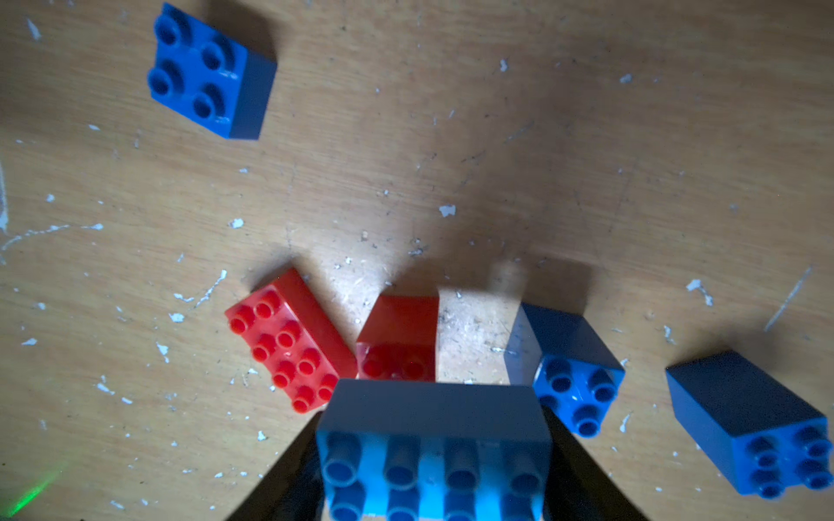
Would pulling the red-orange square brick @ column 397, row 342 toward the dark blue square brick @ column 572, row 374 mean dragging it to the right in the image? yes
Imagine arms parked at each side of the frame. Which arm, left or right, would need to stretch more to reach the dark blue square brick @ column 572, row 374? left
